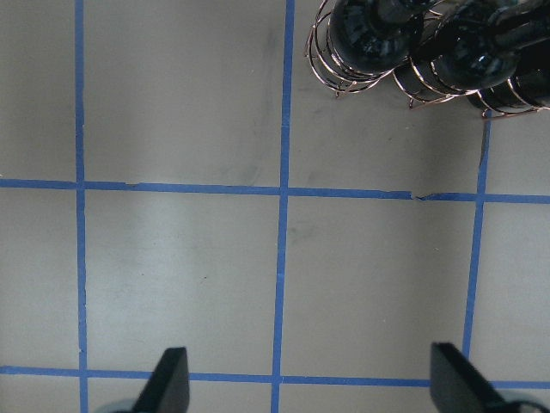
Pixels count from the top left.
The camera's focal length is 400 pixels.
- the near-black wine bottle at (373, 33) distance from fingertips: 0.228 metres.
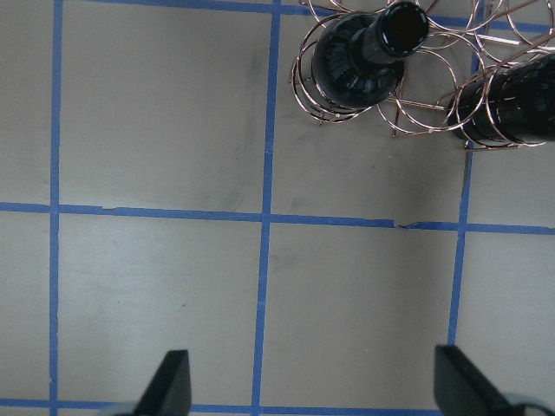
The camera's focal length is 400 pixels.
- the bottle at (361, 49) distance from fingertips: 0.192 metres.
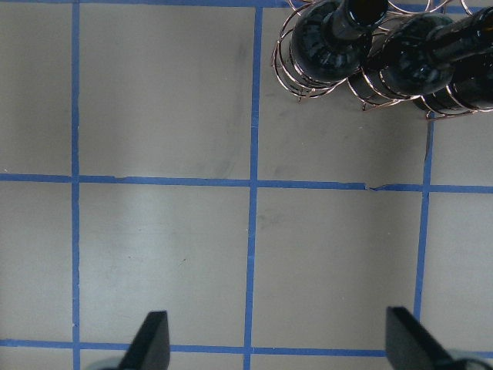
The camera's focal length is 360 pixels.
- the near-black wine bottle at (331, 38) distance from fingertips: 0.219 metres.
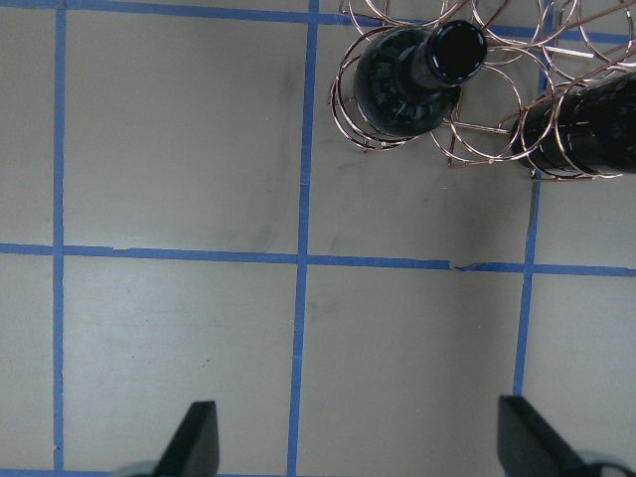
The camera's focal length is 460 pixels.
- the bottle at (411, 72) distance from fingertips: 0.179 metres.
